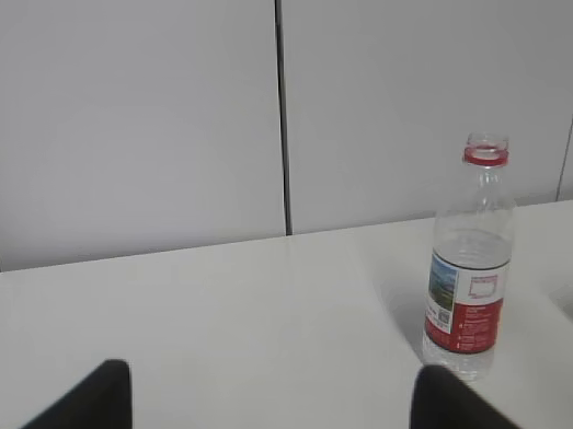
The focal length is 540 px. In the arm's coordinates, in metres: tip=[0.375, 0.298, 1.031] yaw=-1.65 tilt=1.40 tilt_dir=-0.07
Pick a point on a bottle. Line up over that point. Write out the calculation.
Bottle: pixel (471, 252)
Going straight down, the gripper lands: below the image
Offset right in the image ≈ 0.140 m
Offset up in the image ≈ 0.267 m
Image right, in the arm's axes = (cos(yaw), sin(yaw)) = (cos(-1.65), sin(-1.65)) = (-0.079, -0.997)
Image up, in the arm's axes = (-sin(yaw), cos(yaw)) = (0.997, -0.079)
Move = offset right × image right + offset up × image up = 0.140 × (-0.079, -0.997) + 0.267 × (0.997, -0.079) = (0.255, -0.161) m
Goal = tip + move = (0.375, 0.298) + (0.255, -0.161) = (0.630, 0.137) m
Distance to move = √(0.255² + (-0.161)²) = 0.302 m
Lined up before moving (within 0.02 m)? 0.302 ≥ 0.02, so no
